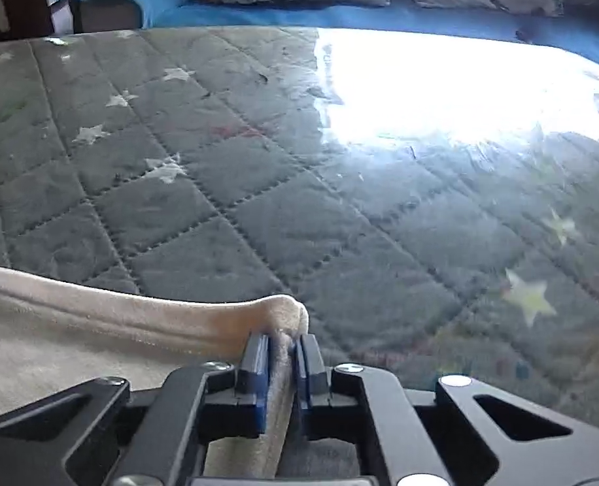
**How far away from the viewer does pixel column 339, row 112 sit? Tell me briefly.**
About 29.6 cm from the camera.

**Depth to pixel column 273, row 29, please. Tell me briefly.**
Depth: 40.7 cm.

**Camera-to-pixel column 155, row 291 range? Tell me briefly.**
19.9 cm or so.

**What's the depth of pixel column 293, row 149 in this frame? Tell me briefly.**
26.9 cm.

